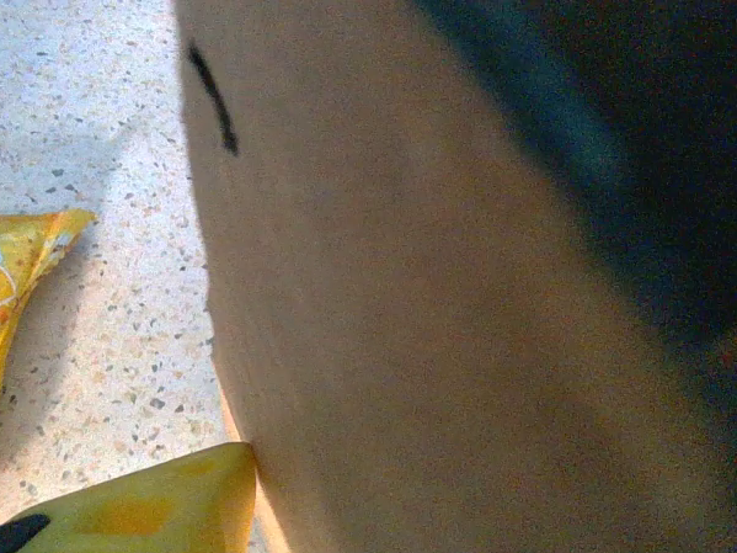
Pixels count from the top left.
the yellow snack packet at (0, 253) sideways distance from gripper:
11 cm to the left
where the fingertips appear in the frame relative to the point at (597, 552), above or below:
above
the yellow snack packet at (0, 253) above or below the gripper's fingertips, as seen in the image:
above
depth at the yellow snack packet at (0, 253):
15 cm
